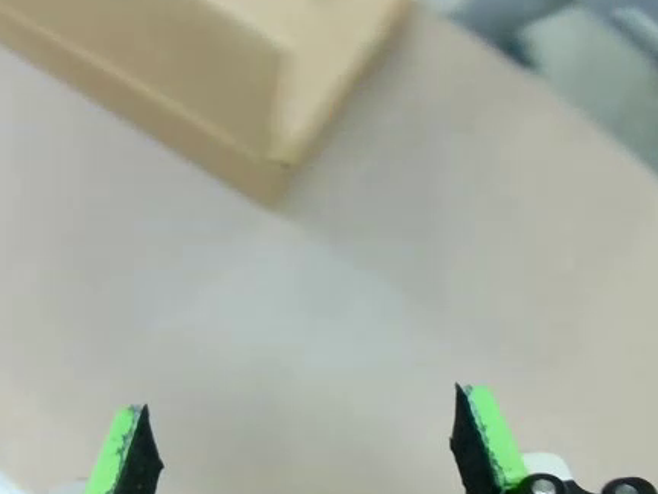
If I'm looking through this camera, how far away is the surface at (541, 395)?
About 448 mm.

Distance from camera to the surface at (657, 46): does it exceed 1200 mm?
Yes.

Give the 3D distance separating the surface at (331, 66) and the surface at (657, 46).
About 1722 mm.

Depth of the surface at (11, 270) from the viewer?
About 423 mm.

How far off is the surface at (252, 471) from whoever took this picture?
About 412 mm.

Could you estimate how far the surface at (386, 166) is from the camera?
About 481 mm.

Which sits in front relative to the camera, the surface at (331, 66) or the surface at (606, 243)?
The surface at (331, 66).

